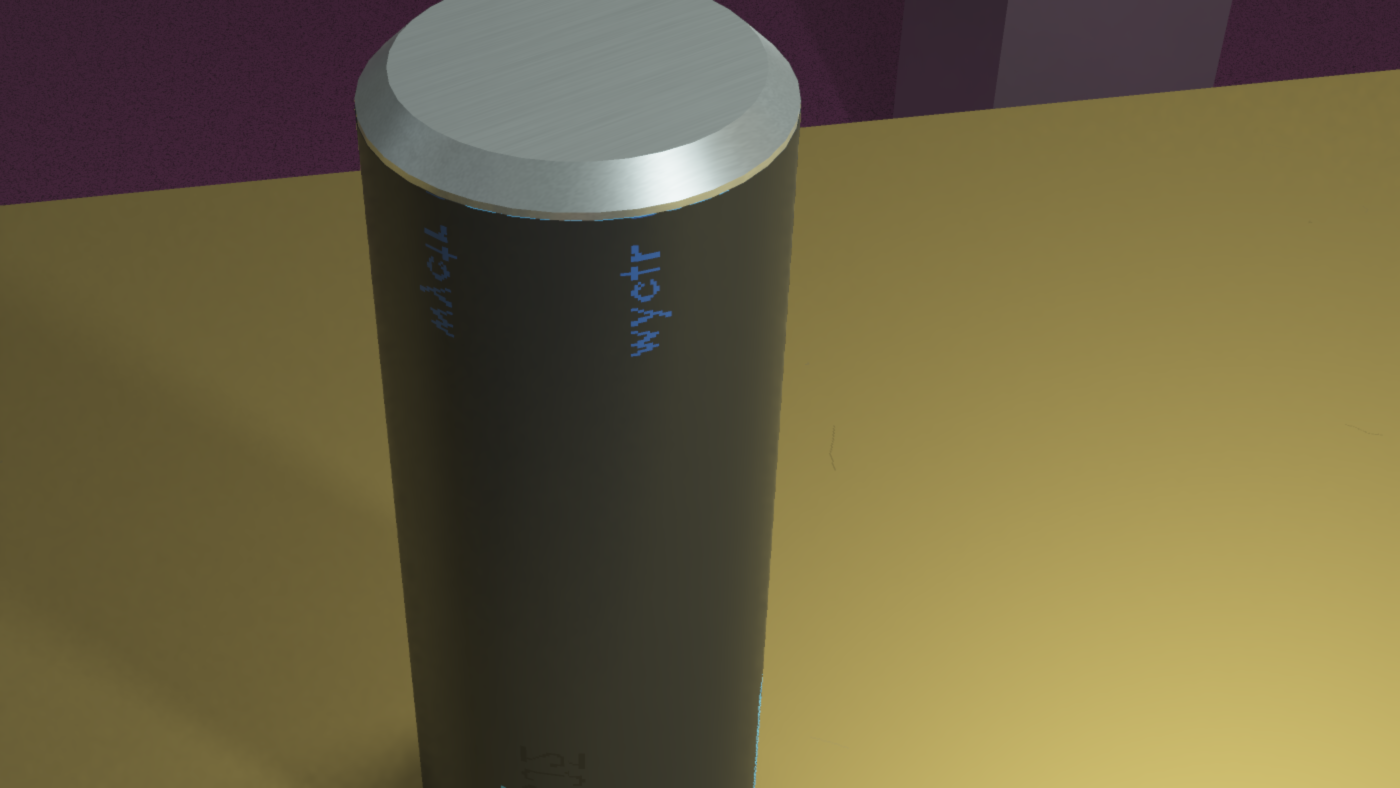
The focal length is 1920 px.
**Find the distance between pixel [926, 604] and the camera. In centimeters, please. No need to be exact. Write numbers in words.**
thirty-five centimetres

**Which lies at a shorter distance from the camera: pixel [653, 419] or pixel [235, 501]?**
pixel [653, 419]

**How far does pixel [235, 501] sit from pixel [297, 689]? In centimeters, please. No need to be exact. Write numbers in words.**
five centimetres

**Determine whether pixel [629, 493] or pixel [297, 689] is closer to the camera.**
pixel [629, 493]

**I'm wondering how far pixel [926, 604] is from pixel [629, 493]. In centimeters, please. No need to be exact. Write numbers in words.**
twelve centimetres

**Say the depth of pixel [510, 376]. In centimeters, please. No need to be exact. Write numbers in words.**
twenty-two centimetres

